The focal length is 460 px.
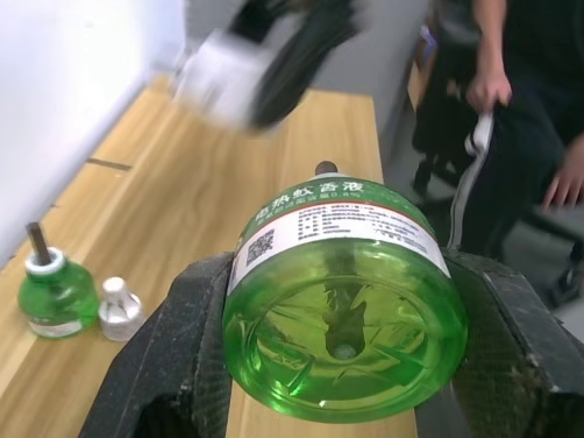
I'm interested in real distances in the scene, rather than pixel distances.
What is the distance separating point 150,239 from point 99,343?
3.87 inches

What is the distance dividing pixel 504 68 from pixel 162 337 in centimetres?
102.2

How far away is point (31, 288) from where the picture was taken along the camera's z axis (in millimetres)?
277

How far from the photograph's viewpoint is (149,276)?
334mm

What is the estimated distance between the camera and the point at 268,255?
7.5cm

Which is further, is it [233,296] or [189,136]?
[189,136]

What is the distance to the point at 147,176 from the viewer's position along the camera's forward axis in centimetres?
43.0

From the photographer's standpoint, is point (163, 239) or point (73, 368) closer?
point (73, 368)

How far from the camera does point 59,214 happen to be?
15.07 inches

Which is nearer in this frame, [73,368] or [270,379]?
[270,379]

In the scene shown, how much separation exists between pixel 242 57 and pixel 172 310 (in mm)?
213

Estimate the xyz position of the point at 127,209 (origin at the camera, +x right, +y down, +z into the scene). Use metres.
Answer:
(-0.141, -0.008, 0.392)

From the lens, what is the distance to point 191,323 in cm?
6.9

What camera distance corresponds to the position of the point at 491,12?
89.2cm

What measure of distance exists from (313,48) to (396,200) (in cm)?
18.4

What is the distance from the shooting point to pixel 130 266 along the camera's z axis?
0.341m

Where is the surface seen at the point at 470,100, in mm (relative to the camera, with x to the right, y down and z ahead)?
(351, -234, 909)

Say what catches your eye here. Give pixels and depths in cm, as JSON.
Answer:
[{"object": "small white cap", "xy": [119, 309], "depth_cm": 28.4}]
